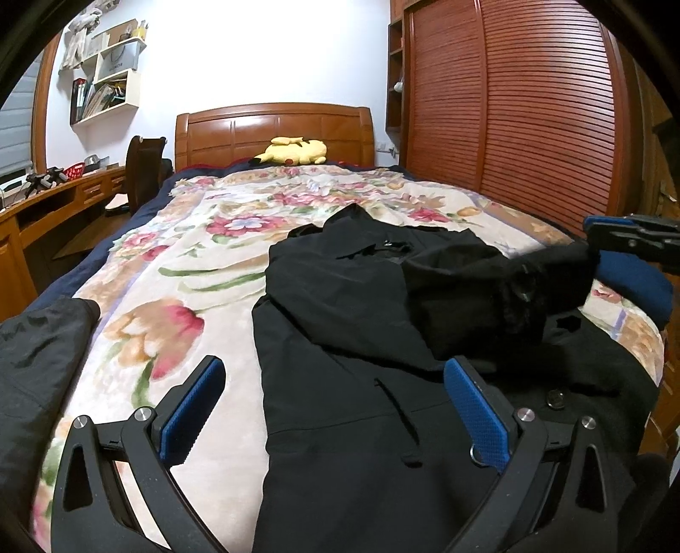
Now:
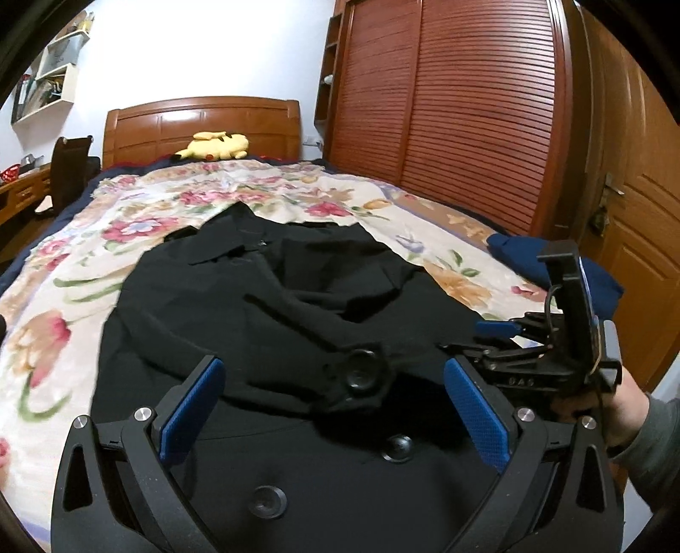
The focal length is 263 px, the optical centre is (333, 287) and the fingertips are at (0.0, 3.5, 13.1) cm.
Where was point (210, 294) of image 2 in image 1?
[371, 286]
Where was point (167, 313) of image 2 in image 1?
[339, 301]
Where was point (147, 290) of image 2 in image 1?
[306, 280]
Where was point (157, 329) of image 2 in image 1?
[338, 316]
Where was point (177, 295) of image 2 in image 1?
[341, 285]
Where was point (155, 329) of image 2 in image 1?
[336, 316]
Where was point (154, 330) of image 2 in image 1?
[335, 317]
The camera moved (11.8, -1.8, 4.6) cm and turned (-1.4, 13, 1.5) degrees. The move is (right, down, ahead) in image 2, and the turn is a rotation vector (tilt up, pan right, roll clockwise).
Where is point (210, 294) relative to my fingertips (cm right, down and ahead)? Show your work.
In image 1: (371, 286)
Lens distortion: too large to triangulate
Estimated depth ≈ 28.3 cm
Right of the camera ≈ -14.4 cm
Down from the camera ≈ 0.9 cm
From the fingertips = (right, down, depth) - fingertips = (-14.4, 0.9, 28.3) - (0.0, 3.5, 13.1) = (-14.4, -2.6, 15.2) cm
Would the fingertips close on that exact spot? no
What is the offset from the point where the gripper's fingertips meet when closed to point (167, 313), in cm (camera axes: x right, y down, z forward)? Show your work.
In image 1: (339, 301)
Lens distortion: too large to triangulate
Estimated depth ≈ 23.9 cm
Right of the camera ≈ -17.7 cm
Down from the camera ≈ 2.8 cm
From the fingertips = (right, down, depth) - fingertips = (-17.7, 2.8, 23.9) - (0.0, 3.5, 13.1) = (-17.7, -0.7, 10.8) cm
Would the fingertips close on that exact spot? no
